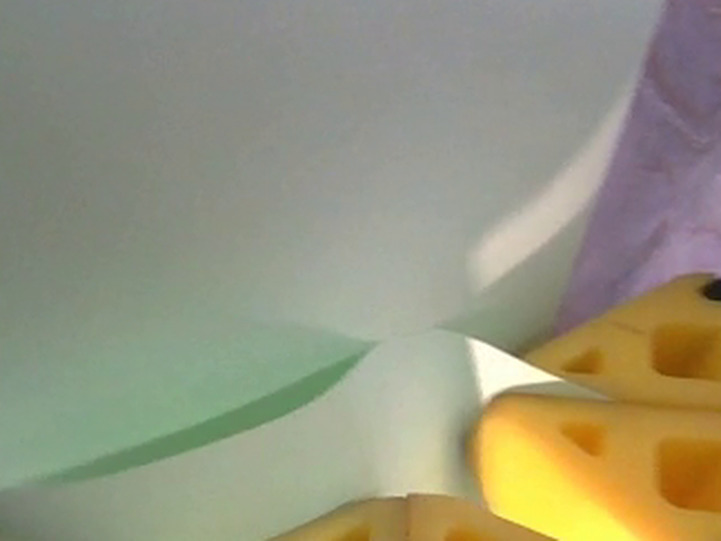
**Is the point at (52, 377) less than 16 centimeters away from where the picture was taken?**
Yes

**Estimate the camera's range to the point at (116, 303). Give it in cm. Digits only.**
7.4

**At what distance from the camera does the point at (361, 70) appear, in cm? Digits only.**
8.6

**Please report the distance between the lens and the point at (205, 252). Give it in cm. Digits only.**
7.9

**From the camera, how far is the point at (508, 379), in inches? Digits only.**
4.7

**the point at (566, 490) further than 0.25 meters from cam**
No

